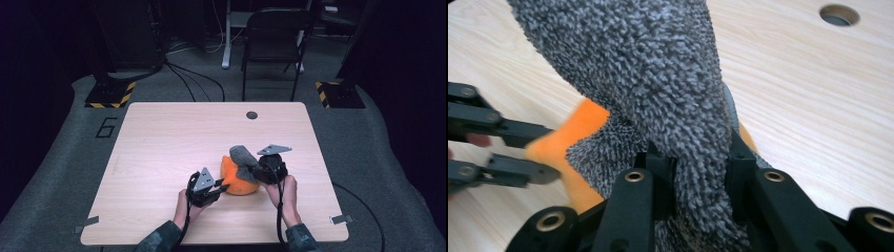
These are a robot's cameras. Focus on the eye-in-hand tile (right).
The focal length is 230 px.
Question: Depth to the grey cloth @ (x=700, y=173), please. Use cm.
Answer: roughly 7.5 cm

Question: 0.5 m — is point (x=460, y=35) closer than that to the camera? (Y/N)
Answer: Y

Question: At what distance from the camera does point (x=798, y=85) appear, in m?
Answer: roughly 0.256 m

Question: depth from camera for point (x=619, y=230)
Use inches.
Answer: roughly 2.0 in

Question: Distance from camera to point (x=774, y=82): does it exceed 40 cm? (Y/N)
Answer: N

